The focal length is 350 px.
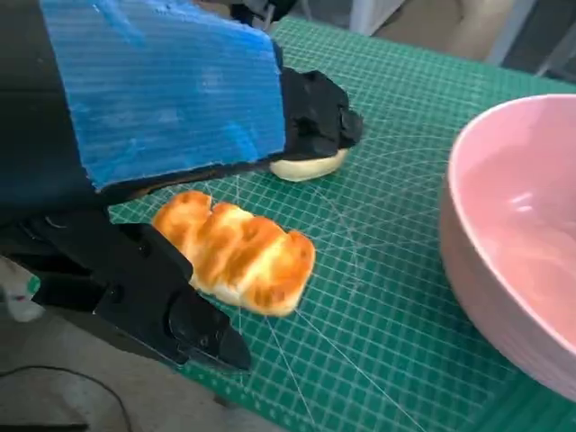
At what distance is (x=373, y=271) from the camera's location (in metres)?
0.258

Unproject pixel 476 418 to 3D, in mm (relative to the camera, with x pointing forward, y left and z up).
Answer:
(204, -111, -117)

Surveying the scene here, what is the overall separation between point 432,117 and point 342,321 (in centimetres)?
24.0

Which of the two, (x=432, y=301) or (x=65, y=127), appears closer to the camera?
(x=65, y=127)

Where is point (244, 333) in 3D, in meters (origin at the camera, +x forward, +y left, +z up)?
(0.231, 0.028, -0.076)

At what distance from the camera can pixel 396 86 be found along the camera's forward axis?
0.388 meters

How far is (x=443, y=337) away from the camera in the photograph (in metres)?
0.231

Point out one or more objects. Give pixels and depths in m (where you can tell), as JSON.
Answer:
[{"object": "bun", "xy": [306, 166]}, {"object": "bowl", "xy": [512, 234], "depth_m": 0.264}, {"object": "long bread", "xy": [237, 261], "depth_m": 0.220}]

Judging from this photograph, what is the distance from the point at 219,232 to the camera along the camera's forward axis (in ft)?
0.752

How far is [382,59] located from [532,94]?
167 millimetres

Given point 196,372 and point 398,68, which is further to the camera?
point 398,68

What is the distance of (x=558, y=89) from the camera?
387 mm

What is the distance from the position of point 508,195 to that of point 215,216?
22.0 cm

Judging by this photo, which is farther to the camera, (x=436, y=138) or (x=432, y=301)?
(x=436, y=138)

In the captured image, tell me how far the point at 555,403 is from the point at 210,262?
22.5 cm

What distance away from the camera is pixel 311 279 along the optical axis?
254 millimetres

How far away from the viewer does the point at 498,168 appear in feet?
0.838

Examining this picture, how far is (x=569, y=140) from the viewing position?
24.6cm
